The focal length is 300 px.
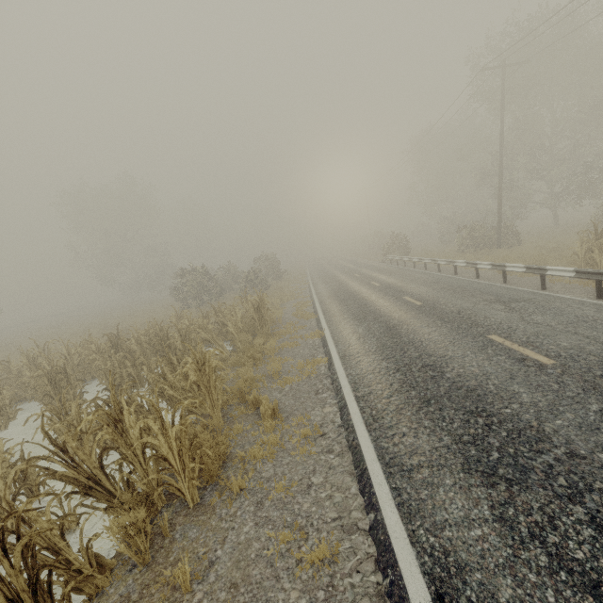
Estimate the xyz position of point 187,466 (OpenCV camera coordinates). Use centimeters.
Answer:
(-149, 215, 392)

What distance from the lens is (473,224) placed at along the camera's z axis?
22.9 m

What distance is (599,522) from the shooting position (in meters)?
2.72

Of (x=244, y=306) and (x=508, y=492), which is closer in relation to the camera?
(x=508, y=492)

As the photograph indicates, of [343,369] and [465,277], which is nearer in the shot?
[343,369]

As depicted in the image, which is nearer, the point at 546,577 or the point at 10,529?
the point at 546,577

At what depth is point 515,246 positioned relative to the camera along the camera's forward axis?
2014 cm

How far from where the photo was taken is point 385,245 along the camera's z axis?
1196 inches

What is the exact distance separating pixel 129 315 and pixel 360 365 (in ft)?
90.9

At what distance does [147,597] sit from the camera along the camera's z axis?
313 centimetres

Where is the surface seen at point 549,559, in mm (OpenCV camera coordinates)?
(2094, 2173, 2543)

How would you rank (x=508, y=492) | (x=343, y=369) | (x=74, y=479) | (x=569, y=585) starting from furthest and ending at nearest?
(x=343, y=369) > (x=74, y=479) > (x=508, y=492) > (x=569, y=585)

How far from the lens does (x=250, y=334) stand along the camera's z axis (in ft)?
37.0

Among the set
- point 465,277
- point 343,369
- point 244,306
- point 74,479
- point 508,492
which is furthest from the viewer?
point 465,277

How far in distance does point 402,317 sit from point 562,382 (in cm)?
533

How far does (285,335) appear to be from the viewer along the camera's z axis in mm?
11719

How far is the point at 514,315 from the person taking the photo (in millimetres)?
8148

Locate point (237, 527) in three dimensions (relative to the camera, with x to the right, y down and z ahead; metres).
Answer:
(-0.79, 2.80, 3.74)

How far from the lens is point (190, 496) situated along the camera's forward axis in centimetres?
411

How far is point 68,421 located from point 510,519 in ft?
23.2
